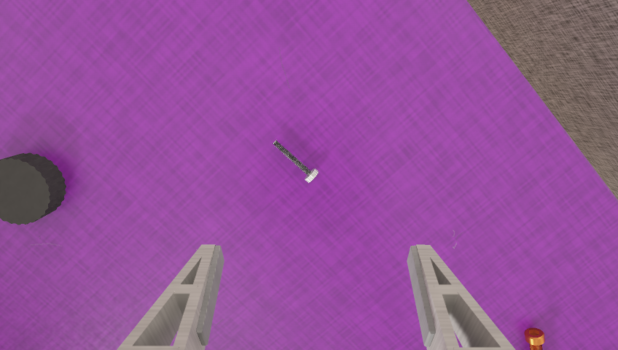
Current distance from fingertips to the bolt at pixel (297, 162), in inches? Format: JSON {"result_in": 4.8}
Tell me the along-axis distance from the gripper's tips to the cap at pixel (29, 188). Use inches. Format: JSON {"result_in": 3.5}
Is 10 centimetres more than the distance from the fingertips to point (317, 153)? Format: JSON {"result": false}
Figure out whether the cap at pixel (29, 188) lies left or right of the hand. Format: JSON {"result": "left"}
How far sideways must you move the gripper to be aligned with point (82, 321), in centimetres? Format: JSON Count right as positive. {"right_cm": -15.9}
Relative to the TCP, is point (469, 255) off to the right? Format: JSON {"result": true}
